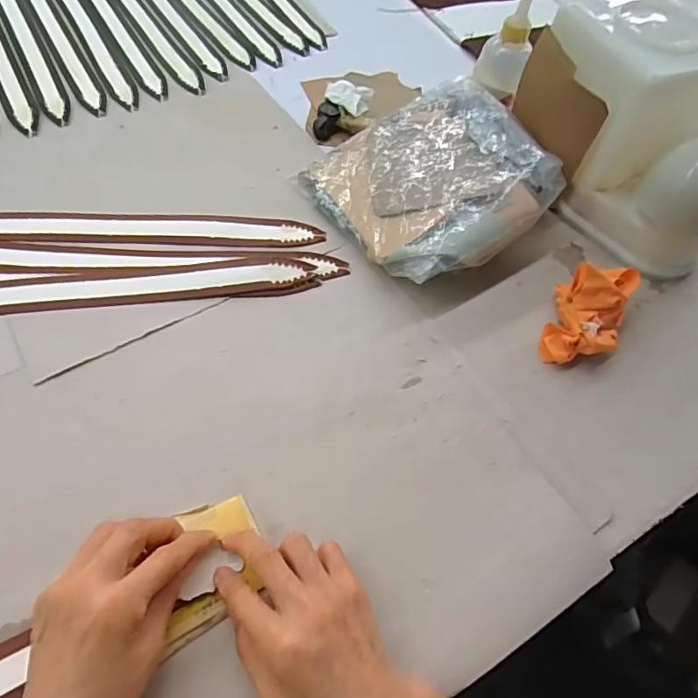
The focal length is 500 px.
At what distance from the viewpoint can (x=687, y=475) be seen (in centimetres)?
39.5

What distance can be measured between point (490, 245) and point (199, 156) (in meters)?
0.35

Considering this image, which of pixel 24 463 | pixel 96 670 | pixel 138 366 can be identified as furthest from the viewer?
pixel 138 366

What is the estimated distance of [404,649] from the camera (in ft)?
1.05

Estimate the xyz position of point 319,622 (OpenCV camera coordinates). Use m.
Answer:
(-0.016, 0.150, 0.277)

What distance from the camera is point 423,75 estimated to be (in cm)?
70.1

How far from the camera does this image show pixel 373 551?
349 mm

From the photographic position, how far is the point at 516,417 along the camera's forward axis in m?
0.42

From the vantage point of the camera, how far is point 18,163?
0.55m

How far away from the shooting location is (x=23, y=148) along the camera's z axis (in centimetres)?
56.5

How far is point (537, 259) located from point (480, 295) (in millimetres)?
86

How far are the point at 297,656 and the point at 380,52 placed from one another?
75.7cm

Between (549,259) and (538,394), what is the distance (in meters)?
0.17

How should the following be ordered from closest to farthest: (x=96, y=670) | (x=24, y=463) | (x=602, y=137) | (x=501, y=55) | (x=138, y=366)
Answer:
(x=96, y=670) < (x=24, y=463) < (x=138, y=366) < (x=602, y=137) < (x=501, y=55)

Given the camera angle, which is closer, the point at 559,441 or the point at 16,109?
the point at 559,441

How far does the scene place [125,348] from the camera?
0.43 meters

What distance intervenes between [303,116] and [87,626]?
57.3 cm

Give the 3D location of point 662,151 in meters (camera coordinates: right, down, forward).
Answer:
(0.297, -0.187, 0.477)

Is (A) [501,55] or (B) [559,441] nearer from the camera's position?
(B) [559,441]

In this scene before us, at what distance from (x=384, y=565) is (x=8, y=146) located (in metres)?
0.60

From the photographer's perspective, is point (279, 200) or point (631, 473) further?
point (279, 200)

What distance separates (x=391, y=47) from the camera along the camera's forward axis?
0.74m

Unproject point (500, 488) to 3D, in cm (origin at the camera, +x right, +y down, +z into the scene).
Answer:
(11.5, 10.6, 38.2)
